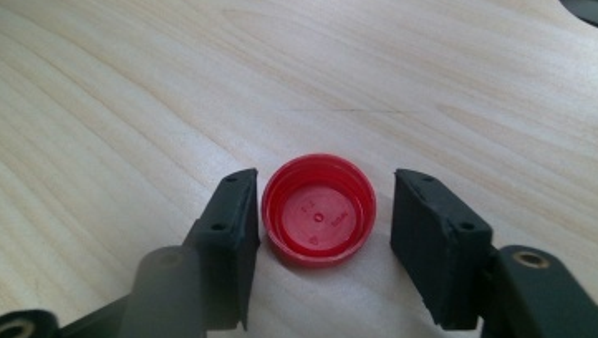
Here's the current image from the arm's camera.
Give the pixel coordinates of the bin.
I can't find the bin in this picture.
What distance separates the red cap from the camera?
About 99 mm.
